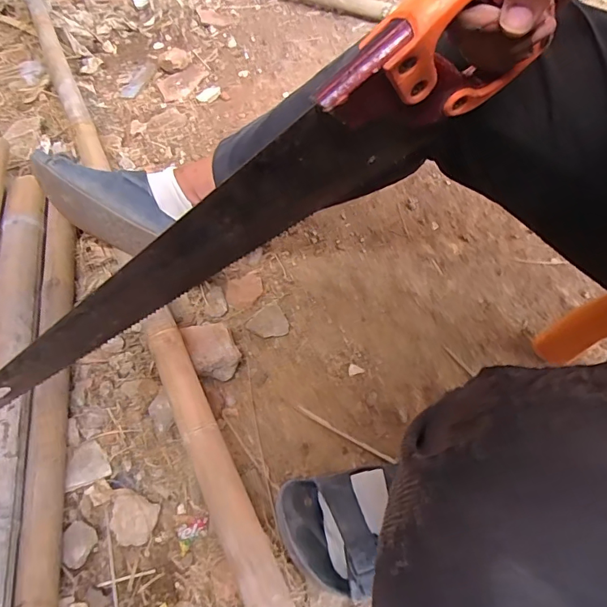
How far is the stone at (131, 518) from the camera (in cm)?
49.8
